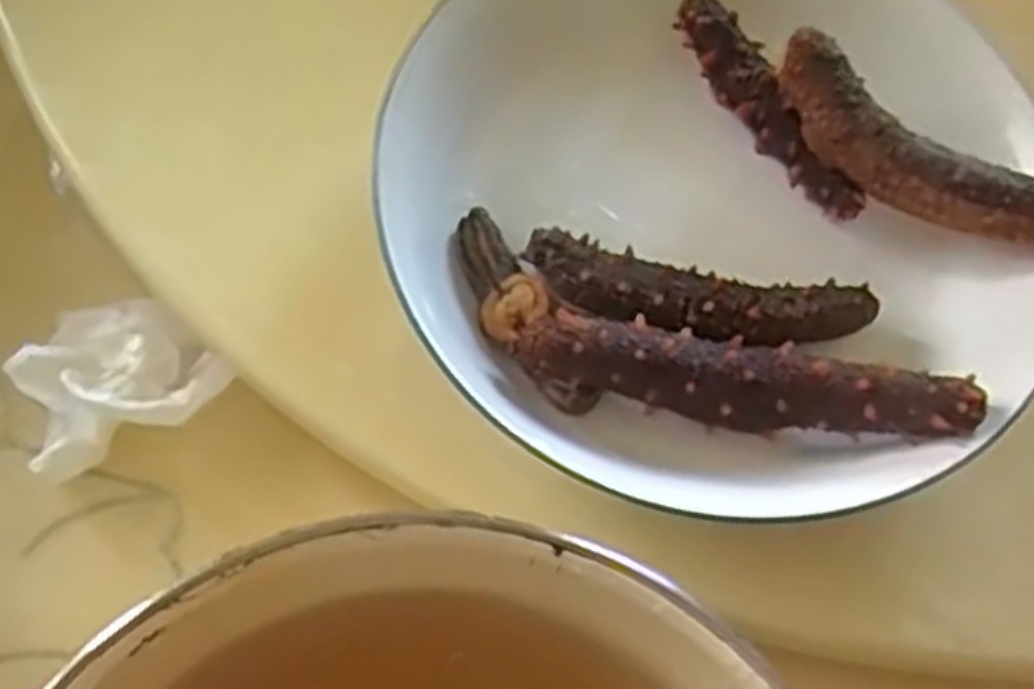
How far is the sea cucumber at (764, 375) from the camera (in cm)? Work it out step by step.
Edges: (480, 312), (973, 431)
Physical span ≈ 13.2 cm
Span in the image = √((973 - 480)² + (431 - 312)²) = 507 px
Focal length ≈ 1060 px
Distance from the camera = focal length × physical span / span in the image = 1060 × 13.2 / 507 = 27.6 cm
